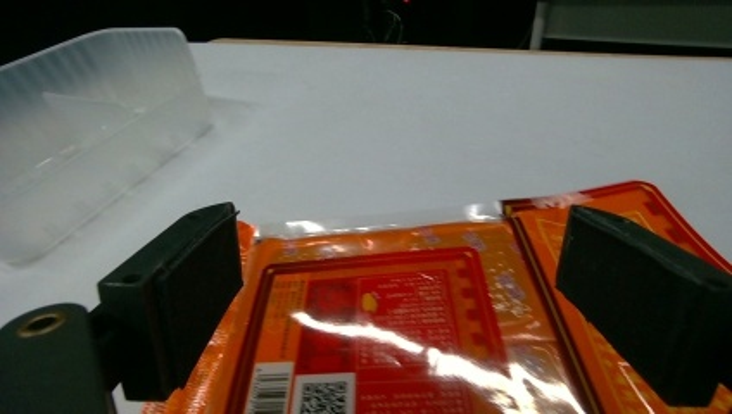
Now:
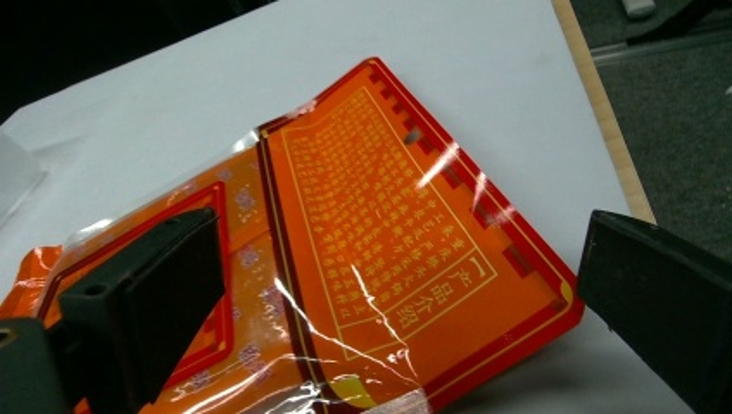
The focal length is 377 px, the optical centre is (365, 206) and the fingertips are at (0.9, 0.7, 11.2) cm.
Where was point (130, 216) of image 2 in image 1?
[349, 236]
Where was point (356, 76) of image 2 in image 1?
[624, 195]
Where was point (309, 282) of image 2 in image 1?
out of view
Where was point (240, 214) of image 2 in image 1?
[508, 303]
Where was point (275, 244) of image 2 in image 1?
[563, 362]
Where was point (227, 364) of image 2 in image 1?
out of view
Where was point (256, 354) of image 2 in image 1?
out of view
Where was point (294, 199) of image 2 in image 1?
[575, 315]
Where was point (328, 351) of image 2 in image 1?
out of view
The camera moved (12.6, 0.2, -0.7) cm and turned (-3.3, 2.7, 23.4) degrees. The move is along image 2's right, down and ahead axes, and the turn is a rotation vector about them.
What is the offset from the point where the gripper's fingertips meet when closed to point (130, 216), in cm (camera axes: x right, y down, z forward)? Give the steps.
Same point in image 1: (349, 236)
Lens distortion: small
Corrected for the turn = (349, 236) rotated by (3.3, -2.7, -23.4) degrees = (341, 222)
Parallax in x = 341 - 130 = 211 px
Pixels from centre = 341 - 365 = -24 px
Depth = (focal length * move right - pixels from centre * move ahead) / parallax = (377 * 12.6 - (-24) * (-0.7)) / 211 = (4750.2 - 16.8) / 211 = 4733.4 / 211 = 22.4 cm
Right of the camera = (x - centre x) * depth / focal length = (130 - 365) * 22.4 / 377 = -14.0 cm
Down from the camera = (y - centre y) * depth / focal length = (216 - 206) * 22.4 / 377 = 0.6 cm
Offset = (right, down, depth) - fingertips = (-14.0, 0.6, 22.4) - (0.9, 0.7, 11.2) = (-14.9, -0.1, 11.2) cm
Between the fingers? no
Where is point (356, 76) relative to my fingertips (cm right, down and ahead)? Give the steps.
Same point in image 1: (624, 195)
Lens distortion: small
Corrected for the turn = (624, 195) rotated by (3.3, -2.7, -23.4) degrees = (573, 78)
Parallax in x = 573 - 356 = 217 px
Pixels from centre = 573 - 365 = 208 px
Depth = (focal length * move right - pixels from centre * move ahead) / parallax = (377 * 12.6 - 208 * (-0.7)) / 217 = (4750.2 - (-145.6)) / 217 = 4895.8 / 217 = 22.6 cm
Right of the camera = (x - centre x) * depth / focal length = (356 - 365) * 22.6 / 377 = -0.5 cm
Down from the camera = (y - centre y) * depth / focal length = (76 - 206) * 22.6 / 377 = -7.8 cm
Offset = (right, down, depth) - fingertips = (-0.5, -7.8, 22.6) - (0.9, 0.7, 11.2) = (-1.4, -8.5, 11.4) cm
Between the fingers? no
